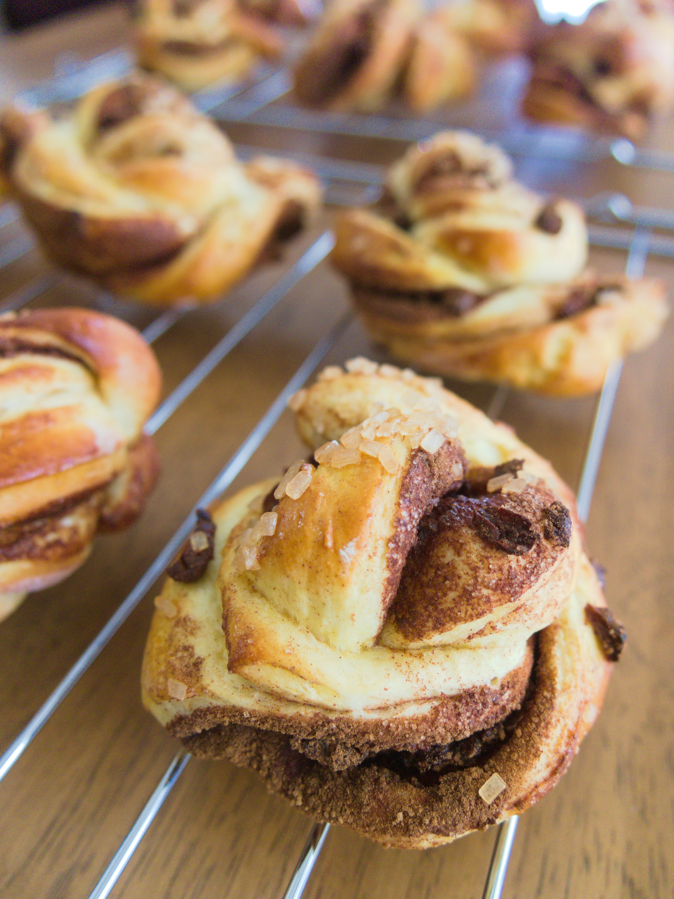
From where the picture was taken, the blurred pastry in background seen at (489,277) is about twenty-eight centimetres away.
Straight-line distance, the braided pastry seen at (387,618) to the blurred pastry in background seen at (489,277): twelve centimetres.
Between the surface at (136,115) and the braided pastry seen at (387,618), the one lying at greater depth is the surface at (136,115).
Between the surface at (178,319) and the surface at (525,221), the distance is twelve centimetres.
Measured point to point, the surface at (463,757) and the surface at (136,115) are twenty-one centimetres apart.
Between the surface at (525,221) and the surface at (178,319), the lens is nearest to the surface at (525,221).
